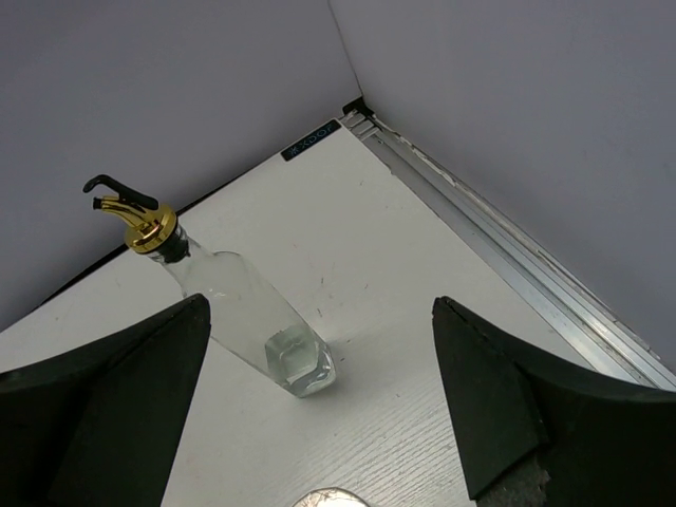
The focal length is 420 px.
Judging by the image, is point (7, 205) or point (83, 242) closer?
point (7, 205)

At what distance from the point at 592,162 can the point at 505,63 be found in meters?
0.111

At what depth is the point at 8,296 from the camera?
2.332ft

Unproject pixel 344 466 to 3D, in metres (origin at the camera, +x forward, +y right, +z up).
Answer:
(0.388, 0.006, -0.195)

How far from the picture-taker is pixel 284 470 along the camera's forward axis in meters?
0.406

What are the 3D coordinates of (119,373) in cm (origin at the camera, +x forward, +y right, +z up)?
(8.8, -4.7, -2.4)

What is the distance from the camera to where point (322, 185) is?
2.028 ft

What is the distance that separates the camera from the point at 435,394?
0.397m

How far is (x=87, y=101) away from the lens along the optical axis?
56.0 centimetres

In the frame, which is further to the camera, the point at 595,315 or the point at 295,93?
the point at 295,93

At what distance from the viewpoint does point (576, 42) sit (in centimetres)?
27.8

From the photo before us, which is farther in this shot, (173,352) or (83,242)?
(83,242)

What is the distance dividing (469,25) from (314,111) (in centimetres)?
37.4

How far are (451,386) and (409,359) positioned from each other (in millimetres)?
307

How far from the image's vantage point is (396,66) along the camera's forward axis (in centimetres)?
53.7

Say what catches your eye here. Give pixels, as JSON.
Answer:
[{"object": "clear bottle", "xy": [254, 322]}]

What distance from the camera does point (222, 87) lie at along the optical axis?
615 millimetres

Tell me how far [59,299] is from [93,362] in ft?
2.417
